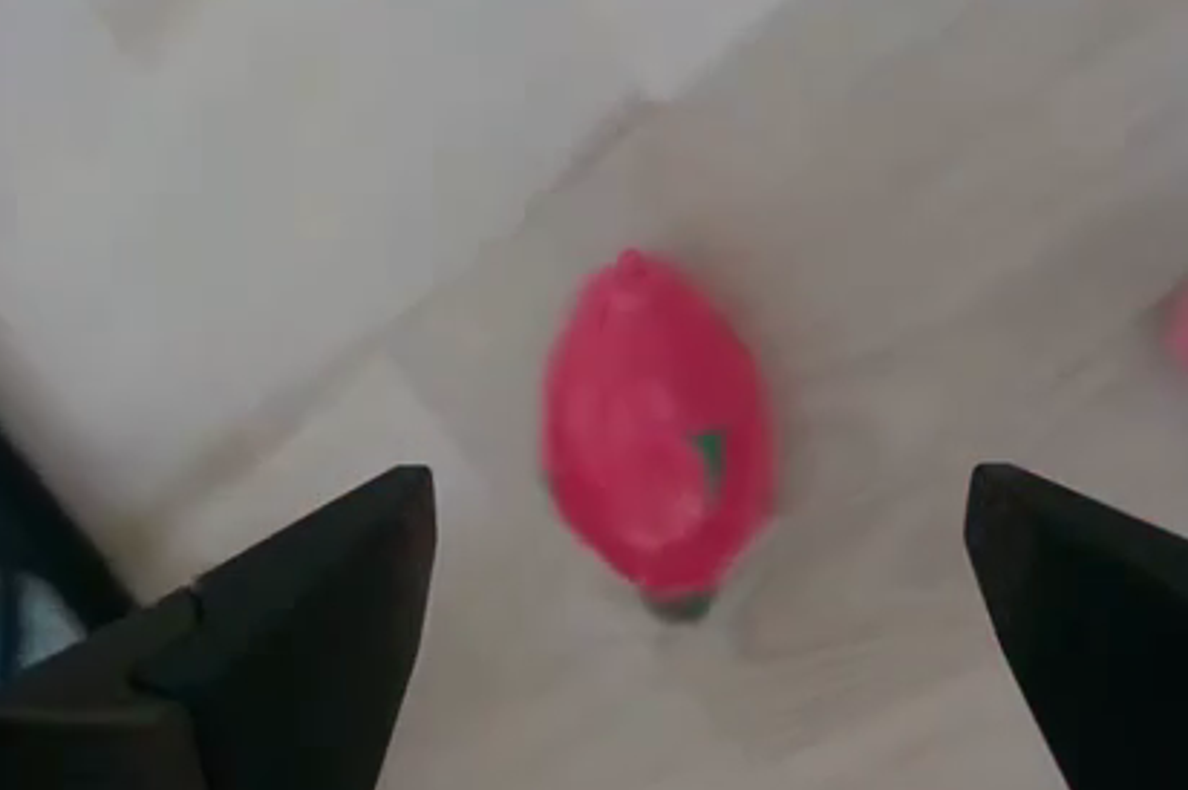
depth to the red toy fruit seen at (655, 431) - 182 millimetres
the red toy fruit seen at (655, 431) width estimate - 58 millimetres
